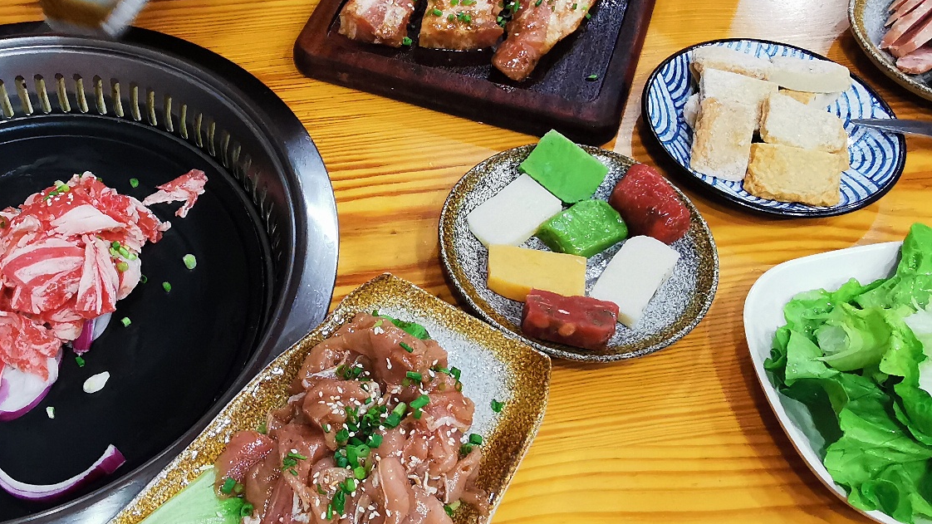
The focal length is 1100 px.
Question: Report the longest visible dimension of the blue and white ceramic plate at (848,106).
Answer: Roughly 0.149 metres

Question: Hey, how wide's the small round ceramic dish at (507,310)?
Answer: Roughly 0.137 metres

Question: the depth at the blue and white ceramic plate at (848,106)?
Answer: Roughly 0.619 metres

